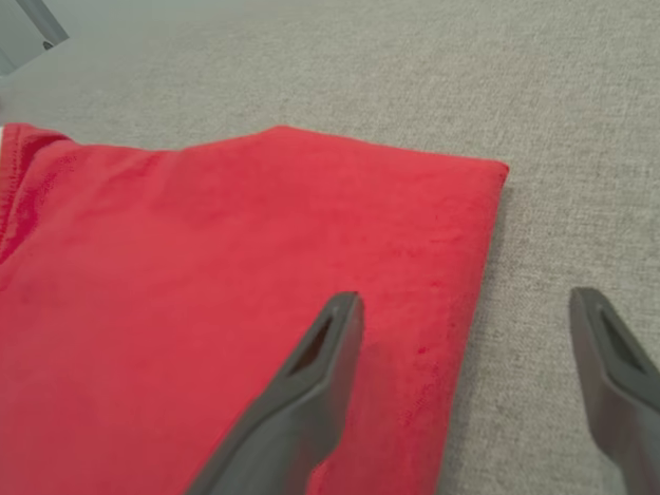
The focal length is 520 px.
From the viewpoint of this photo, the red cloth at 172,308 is 15.3 centimetres away.
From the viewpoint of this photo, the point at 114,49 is 45.6 centimetres away.
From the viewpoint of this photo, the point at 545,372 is 12.1 centimetres away.
